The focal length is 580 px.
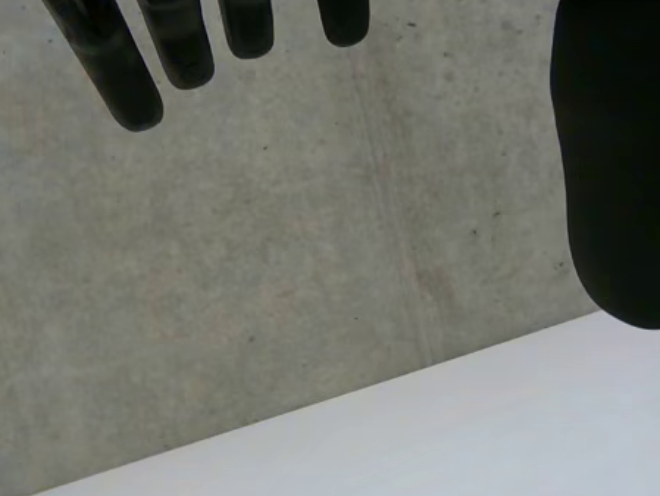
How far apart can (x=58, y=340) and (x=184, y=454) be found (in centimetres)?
19.2

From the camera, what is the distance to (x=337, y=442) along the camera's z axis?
1.953ft

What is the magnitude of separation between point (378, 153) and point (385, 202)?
0.199 ft

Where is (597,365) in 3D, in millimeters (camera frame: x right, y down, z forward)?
(287, 126, 609)

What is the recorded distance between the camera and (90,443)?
2.217ft

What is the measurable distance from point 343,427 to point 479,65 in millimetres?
473

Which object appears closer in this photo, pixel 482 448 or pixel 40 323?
pixel 482 448

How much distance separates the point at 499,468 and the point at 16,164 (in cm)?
57.6

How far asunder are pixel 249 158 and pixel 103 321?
0.250 metres

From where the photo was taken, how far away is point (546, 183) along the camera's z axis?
2.481 ft

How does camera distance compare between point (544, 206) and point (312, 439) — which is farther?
point (544, 206)

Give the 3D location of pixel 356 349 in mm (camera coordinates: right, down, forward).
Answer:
(34, 127, 726)

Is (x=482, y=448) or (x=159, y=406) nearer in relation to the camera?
(x=482, y=448)

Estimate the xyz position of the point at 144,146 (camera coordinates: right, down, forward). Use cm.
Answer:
(-21.0, -11.6, 65.9)

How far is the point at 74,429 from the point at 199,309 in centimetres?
19.3

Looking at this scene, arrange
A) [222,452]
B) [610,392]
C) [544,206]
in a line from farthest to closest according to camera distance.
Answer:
[544,206], [222,452], [610,392]

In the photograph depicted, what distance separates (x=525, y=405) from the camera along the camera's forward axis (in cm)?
56.5

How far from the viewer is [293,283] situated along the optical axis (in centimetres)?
70.4

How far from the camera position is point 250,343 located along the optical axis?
0.700 m

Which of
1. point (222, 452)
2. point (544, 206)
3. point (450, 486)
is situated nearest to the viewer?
point (450, 486)

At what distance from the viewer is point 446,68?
717 millimetres

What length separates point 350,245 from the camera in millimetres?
713

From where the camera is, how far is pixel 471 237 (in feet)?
2.438
